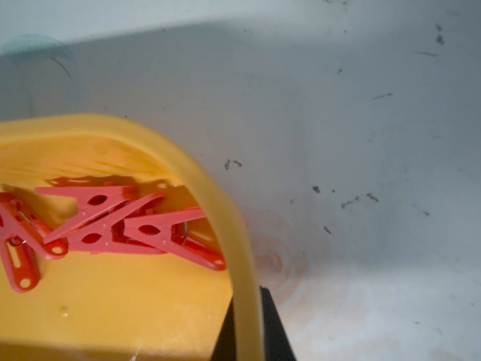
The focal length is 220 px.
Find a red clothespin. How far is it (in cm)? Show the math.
Position in the image: (155, 229)
Edges: (171, 253), (188, 208)
Apparent size = sqrt((188 - 171)^2 + (253 - 208)^2) = 48 px
True size: about 2.3 cm
Depth = focal length * true size / apparent size = 220 * 2.3 / 48 = 10.5 cm
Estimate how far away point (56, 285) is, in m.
0.135
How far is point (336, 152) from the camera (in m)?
0.112
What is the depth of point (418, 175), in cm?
10.7
